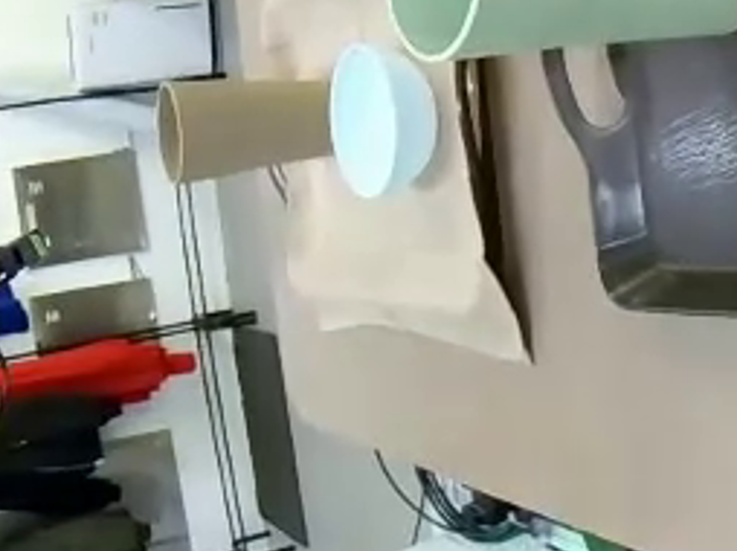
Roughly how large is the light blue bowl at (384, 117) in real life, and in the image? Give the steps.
Physical size ≈ 10.3 cm
Edge pixels: (384, 50), (384, 195)
Apparent size = 195 - 50 = 145 px
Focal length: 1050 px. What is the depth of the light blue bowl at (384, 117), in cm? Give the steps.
Distance = focal length * physical size / apparent size = 1050 * 10.3 / 145 = 74.6 cm
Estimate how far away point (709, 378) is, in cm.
56.5
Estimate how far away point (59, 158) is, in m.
4.00
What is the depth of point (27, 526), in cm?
407.1
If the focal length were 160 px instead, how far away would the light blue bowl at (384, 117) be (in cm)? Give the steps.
Distance = focal length * physical size / apparent size = 160 * 10.3 / 145 = 11.4 cm
